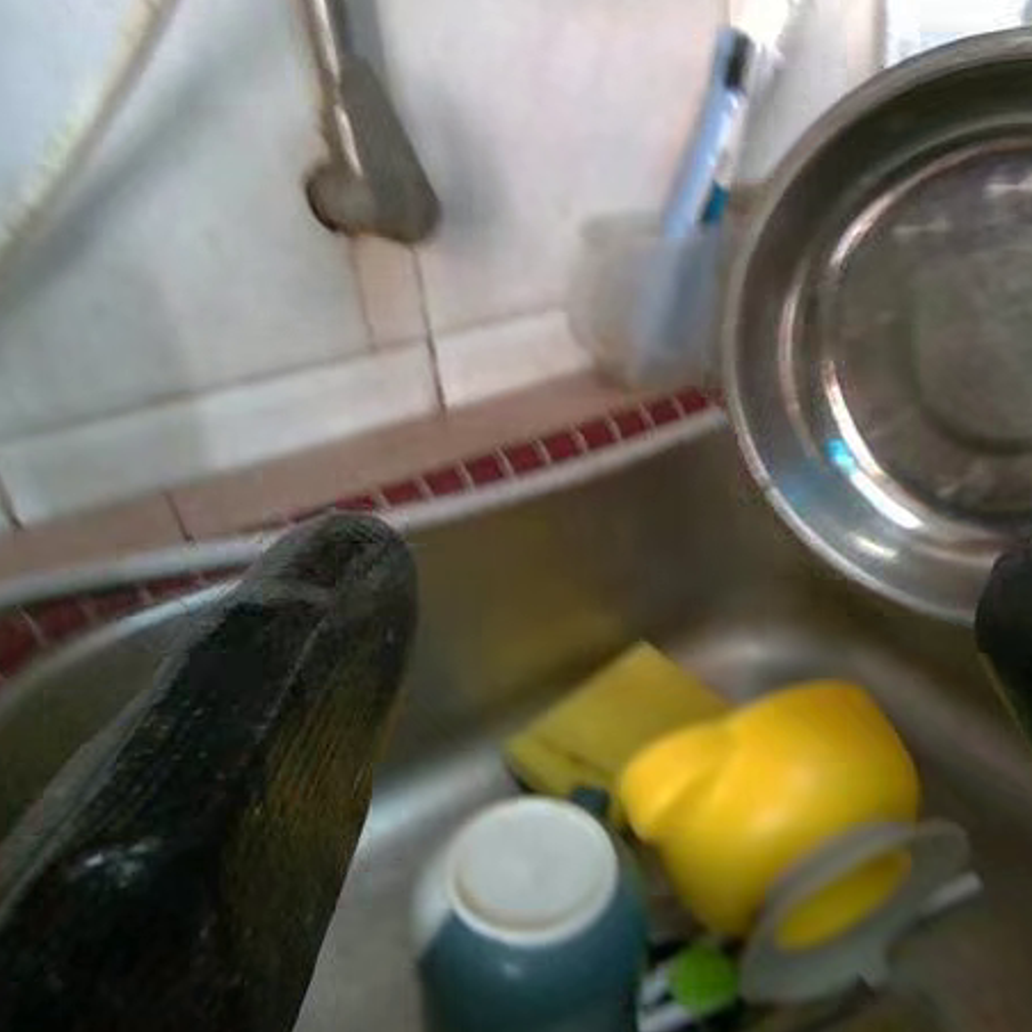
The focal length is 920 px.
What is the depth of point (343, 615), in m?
0.078
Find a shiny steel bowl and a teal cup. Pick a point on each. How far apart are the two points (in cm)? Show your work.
Shiny steel bowl: pixel (1021, 313), depth ≈ 22.3 cm
Teal cup: pixel (528, 918), depth ≈ 27.8 cm
Gap across the image ≈ 21.3 cm
Depth gap = 27.8 - 22.3 = 5.5 cm
Total distance = √(gap across the image² + depth gap²) = √(21.3² + 5.5²) = 22.0 cm
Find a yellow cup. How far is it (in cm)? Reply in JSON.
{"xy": [743, 793], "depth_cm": 31.4}
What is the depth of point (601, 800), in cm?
32.9
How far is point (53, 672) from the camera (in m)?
0.301
